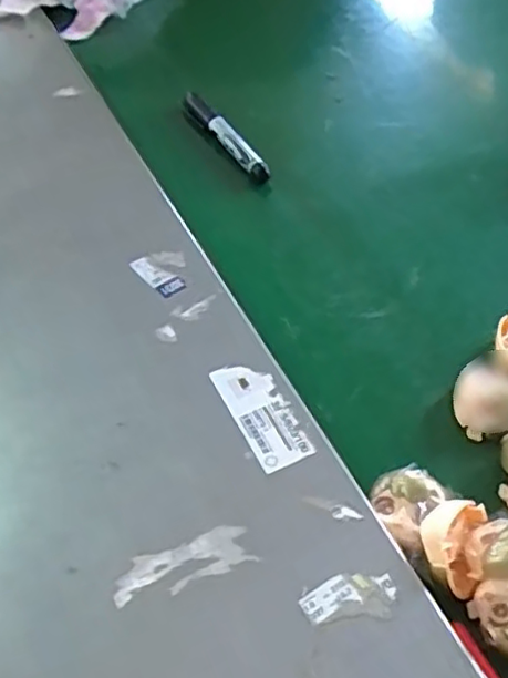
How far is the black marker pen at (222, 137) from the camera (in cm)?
62.3
